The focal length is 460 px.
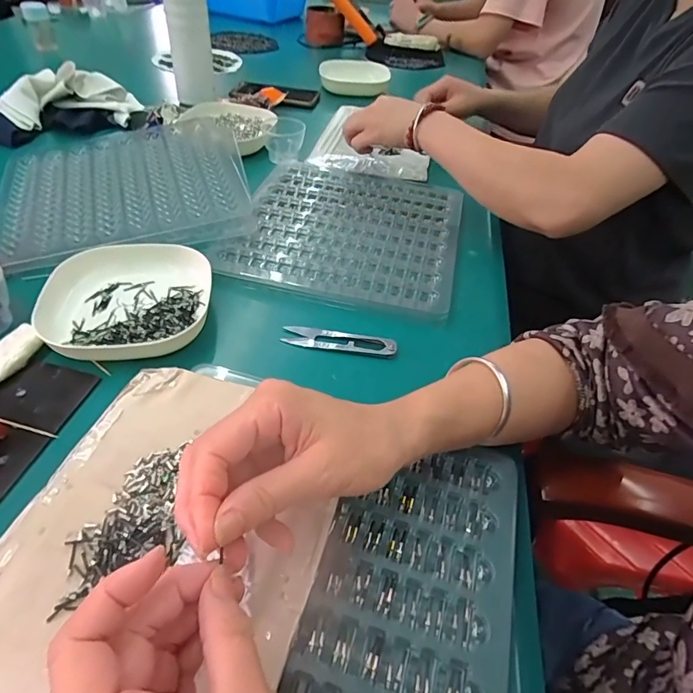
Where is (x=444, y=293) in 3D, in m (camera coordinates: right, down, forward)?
(0.096, -0.053, 0.455)

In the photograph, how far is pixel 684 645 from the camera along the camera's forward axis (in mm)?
225

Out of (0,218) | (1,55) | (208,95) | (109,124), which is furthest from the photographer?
(1,55)

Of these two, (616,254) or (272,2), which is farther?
(272,2)

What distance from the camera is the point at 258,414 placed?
0.228 meters

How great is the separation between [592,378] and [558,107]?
1.641ft

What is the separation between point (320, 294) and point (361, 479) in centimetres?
24.7

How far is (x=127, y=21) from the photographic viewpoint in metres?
1.319

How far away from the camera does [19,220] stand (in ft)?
1.611

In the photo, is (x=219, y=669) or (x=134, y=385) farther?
(x=134, y=385)

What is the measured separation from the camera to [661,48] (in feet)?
1.676

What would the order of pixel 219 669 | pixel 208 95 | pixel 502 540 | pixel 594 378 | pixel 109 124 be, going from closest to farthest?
pixel 219 669, pixel 502 540, pixel 594 378, pixel 109 124, pixel 208 95

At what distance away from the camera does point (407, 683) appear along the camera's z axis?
241mm

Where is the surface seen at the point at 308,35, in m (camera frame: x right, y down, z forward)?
(-0.101, -0.816, 1.187)

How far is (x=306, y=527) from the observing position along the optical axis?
281 mm

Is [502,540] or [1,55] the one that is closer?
[502,540]

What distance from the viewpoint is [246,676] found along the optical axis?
0.583 feet

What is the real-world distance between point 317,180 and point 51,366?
40.5 centimetres

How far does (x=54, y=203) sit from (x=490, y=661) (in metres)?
0.591

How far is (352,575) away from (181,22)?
85.1 centimetres

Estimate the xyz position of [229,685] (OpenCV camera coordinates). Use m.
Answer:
(-0.044, 0.127, 0.173)

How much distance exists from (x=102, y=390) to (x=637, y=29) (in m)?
0.742

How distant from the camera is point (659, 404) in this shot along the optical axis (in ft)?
0.994
